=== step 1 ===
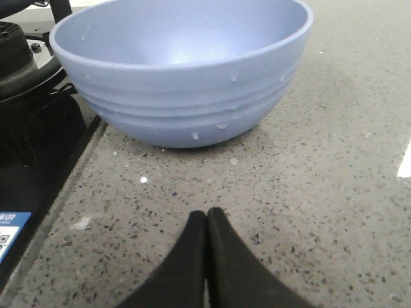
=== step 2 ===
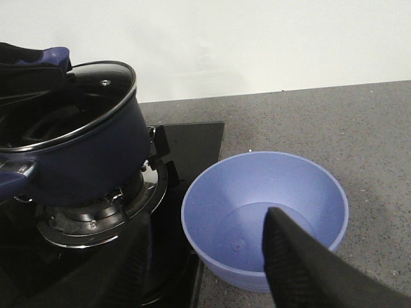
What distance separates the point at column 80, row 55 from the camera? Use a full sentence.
The camera sees the point at column 80, row 55 at a depth of 59.5 centimetres.

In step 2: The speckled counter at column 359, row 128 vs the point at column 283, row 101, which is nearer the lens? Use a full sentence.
Of the speckled counter at column 359, row 128 and the point at column 283, row 101, the one in front from the camera's view is the speckled counter at column 359, row 128.

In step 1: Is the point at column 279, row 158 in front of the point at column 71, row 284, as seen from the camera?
no

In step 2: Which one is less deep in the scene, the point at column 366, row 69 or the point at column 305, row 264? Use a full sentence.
Checking the point at column 366, row 69 against the point at column 305, row 264, the one with less depth is the point at column 305, row 264.

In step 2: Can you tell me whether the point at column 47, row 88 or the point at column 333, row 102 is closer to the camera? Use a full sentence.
Of the point at column 47, row 88 and the point at column 333, row 102, the one in front from the camera's view is the point at column 47, row 88.

